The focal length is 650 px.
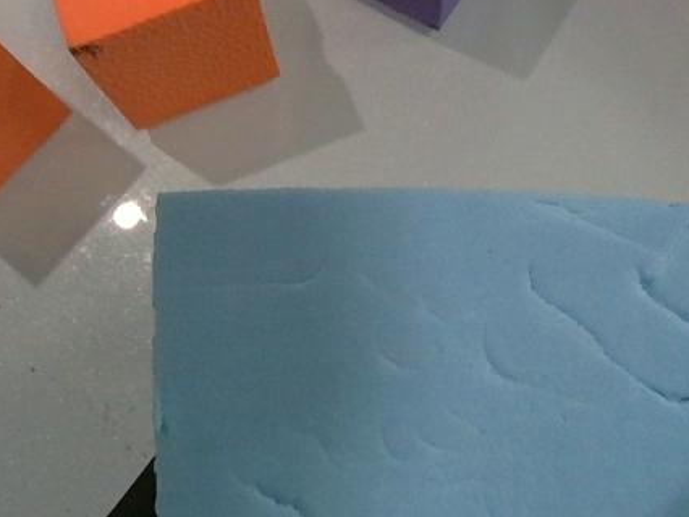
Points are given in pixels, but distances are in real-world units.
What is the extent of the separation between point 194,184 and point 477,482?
19.5 centimetres

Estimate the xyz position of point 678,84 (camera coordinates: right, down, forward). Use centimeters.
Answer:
(12.5, -6.5, 24.0)

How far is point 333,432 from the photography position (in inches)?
2.46

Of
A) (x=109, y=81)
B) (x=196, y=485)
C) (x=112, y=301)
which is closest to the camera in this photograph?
(x=196, y=485)

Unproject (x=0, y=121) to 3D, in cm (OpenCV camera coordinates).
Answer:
(-11.9, -4.7, 21.8)

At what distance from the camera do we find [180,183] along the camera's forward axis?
0.239 m

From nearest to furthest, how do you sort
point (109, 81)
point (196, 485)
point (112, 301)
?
point (196, 485)
point (109, 81)
point (112, 301)

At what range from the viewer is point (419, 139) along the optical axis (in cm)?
23.9

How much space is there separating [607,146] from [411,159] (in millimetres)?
72

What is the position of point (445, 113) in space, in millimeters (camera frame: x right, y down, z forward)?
(38, -55, 241)

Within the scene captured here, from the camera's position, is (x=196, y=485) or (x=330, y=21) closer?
(x=196, y=485)

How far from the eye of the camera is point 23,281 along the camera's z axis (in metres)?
0.234

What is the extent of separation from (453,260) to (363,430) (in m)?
0.019

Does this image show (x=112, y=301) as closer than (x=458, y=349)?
No

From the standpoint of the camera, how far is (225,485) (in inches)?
2.47

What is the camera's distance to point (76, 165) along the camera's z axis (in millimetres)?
243

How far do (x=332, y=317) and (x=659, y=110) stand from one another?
219 mm

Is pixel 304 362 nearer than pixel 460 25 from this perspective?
Yes

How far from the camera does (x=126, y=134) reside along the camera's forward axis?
0.804ft

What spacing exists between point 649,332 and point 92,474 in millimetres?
201

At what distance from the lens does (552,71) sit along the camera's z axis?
243 mm

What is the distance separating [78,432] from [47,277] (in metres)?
0.057

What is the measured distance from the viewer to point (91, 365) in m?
0.225
